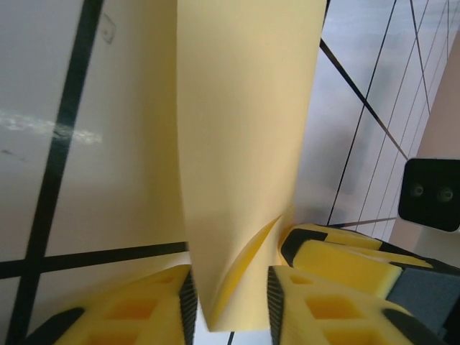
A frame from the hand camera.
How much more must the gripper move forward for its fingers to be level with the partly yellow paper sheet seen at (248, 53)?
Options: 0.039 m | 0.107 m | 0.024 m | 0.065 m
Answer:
0.039 m
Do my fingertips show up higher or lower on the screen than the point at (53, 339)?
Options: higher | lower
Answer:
higher
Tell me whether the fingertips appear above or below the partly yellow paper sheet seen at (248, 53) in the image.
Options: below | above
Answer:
below
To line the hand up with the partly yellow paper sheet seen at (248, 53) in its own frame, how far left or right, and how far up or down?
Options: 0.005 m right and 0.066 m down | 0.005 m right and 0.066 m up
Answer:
0.005 m right and 0.066 m up
